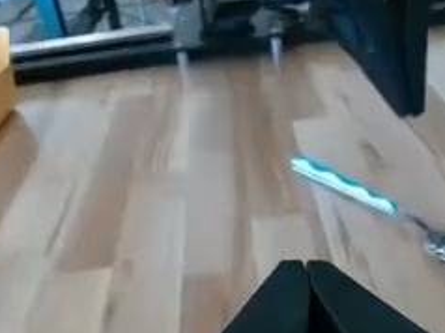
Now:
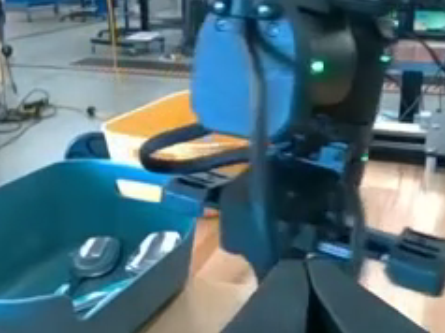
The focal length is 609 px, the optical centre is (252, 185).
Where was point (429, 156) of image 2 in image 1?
[179, 51]
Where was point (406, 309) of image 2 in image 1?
[167, 217]
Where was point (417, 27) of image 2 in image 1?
out of view
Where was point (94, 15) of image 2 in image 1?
out of view
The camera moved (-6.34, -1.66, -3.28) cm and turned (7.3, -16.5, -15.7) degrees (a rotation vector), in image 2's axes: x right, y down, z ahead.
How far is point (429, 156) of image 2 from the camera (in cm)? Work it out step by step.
Same point in image 1: (179, 51)
Lens distortion: small
Corrected for the turn = (179, 51) rotated by (-7.3, 16.5, 15.7) degrees = (382, 138)
Parallax in x = 382 - 429 = -47 px
Pixels from centre = 382 - 252 = 130 px
Depth = (focal length × move right - pixels from centre × move ahead) / parallax = (609 × (-6.34) - 130 × (-3.28)) / (-47) = (-3861.06 - (-426.4)) / (-47) = -3434.66 / (-47) = 73.1 cm
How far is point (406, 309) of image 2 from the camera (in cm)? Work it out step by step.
Same point in image 1: (167, 217)
Lens distortion: small
Corrected for the turn = (167, 217) rotated by (-7.3, 16.5, 15.7) degrees = (325, 295)
Parallax in x = 325 - 406 = -81 px
Pixels from centre = 325 - 252 = 73 px
Depth = (focal length × move right - pixels from centre × move ahead) / parallax = (609 × (-6.34) - 73 × (-3.28)) / (-81) = (-3861.06 - (-239.44)) / (-81) = -3621.62 / (-81) = 44.7 cm
